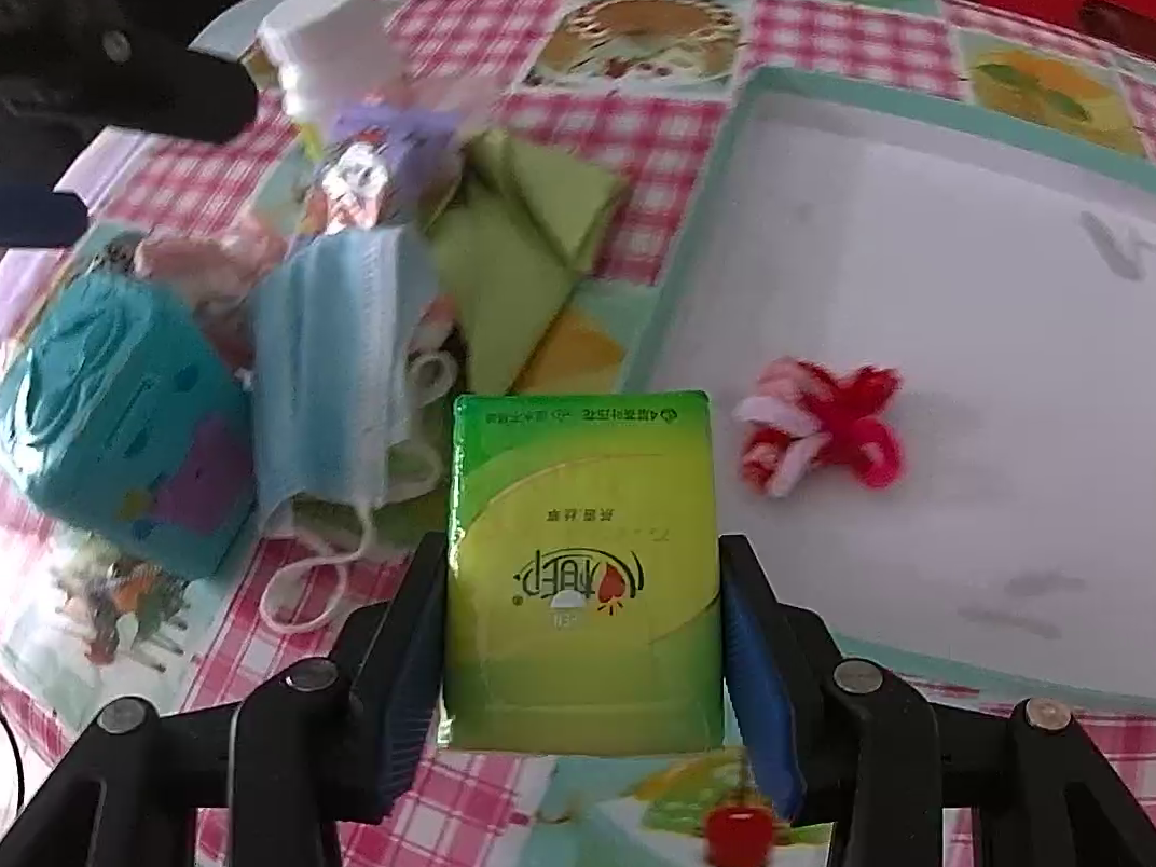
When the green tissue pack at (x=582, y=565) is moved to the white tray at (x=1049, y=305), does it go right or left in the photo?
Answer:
Right.
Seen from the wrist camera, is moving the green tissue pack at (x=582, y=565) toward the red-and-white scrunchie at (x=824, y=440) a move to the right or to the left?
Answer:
Right.
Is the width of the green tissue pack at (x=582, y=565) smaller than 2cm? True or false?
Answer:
False.
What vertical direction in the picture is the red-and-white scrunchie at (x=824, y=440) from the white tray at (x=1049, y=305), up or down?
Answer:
Down.
